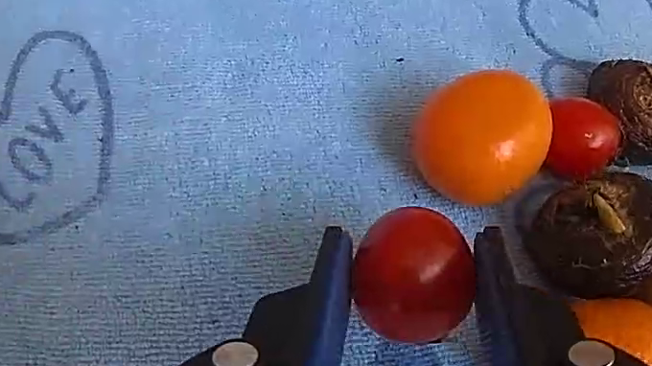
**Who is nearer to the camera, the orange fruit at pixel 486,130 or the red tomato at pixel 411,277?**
the red tomato

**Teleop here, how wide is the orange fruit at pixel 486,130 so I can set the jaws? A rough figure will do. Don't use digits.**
four centimetres

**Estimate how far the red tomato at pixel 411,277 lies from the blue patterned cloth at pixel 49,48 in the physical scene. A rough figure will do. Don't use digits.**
fifteen centimetres

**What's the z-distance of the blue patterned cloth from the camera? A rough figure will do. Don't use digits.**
eighteen centimetres

